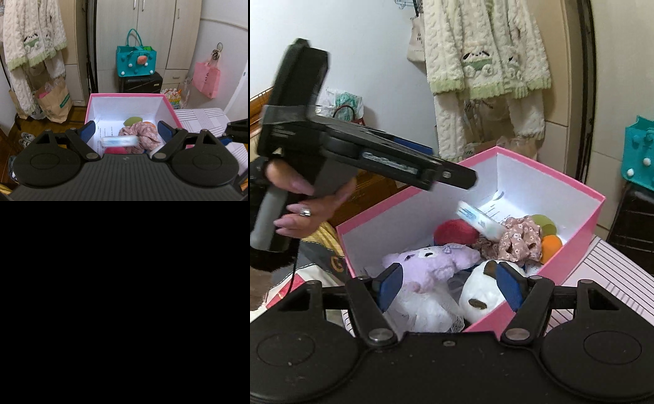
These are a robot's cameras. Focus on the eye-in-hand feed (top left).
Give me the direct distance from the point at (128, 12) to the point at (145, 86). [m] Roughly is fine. 0.60 m
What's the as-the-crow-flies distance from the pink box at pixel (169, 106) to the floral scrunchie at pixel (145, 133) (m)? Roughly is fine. 0.10 m
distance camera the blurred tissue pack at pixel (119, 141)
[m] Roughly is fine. 0.23 m
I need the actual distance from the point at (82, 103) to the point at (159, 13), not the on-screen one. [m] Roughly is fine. 1.20 m
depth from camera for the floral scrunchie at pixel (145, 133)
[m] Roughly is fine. 0.24 m
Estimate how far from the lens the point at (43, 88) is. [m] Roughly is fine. 0.81 m
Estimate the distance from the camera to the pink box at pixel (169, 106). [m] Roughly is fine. 0.28 m
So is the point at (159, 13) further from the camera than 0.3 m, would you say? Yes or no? Yes
